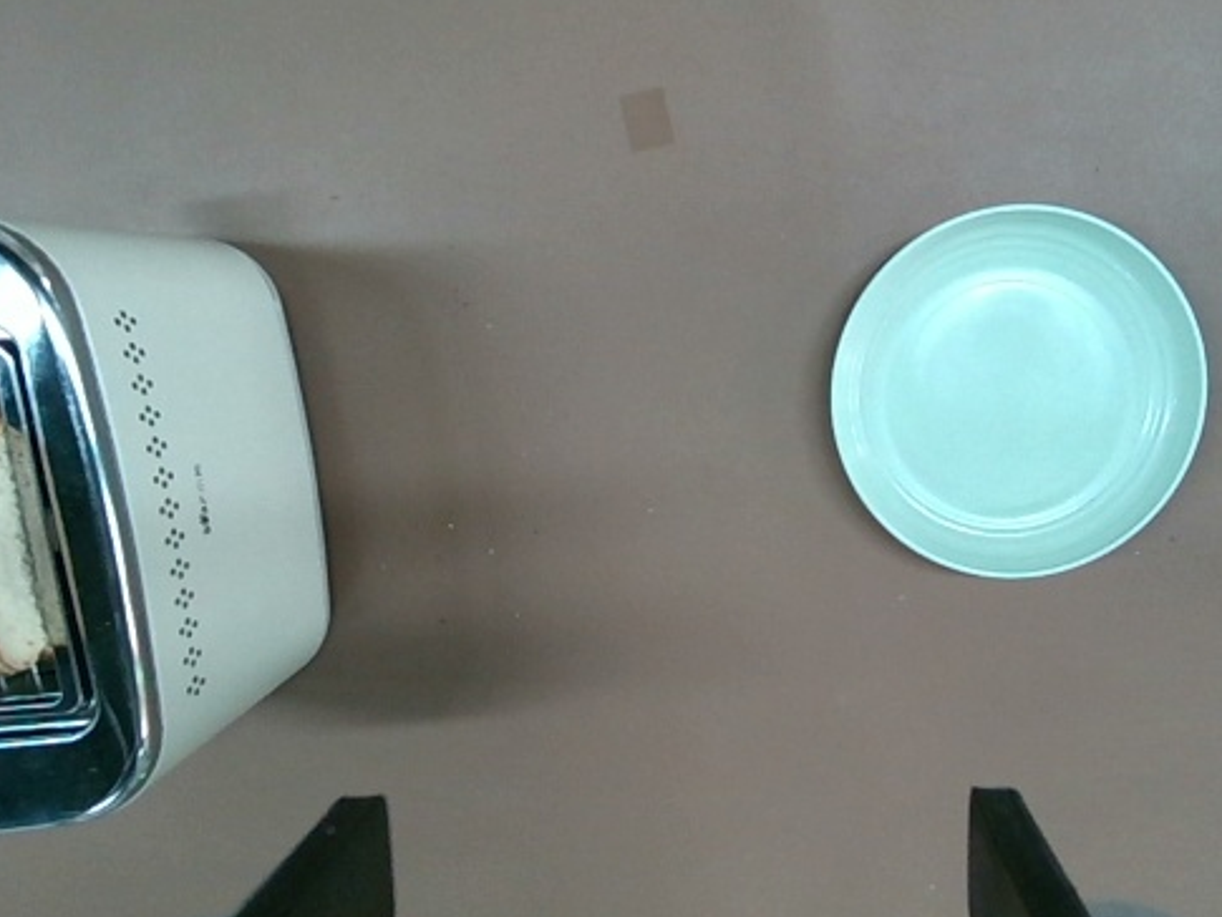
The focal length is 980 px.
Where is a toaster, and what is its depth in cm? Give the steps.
Location: (132, 356)
Opposite edges: (132, 235), (132, 797)
Span in pixels = 797 − 235 = 562 px
Actual span ≈ 24.3 cm
Distance from the camera = focal length × actual span / span in pixels = 980 × 24.3 / 562 = 42.4 cm
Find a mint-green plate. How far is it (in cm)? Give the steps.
Location: (1019, 381)
Opposite edges: (832, 390), (1205, 390)
Span in pixels = 1205 − 832 = 373 px
Actual span ≈ 20.0 cm
Distance from the camera = focal length × actual span / span in pixels = 980 × 20.0 / 373 = 52.5 cm
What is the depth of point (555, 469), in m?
0.554
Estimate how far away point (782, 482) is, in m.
0.552
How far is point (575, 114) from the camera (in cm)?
52.4
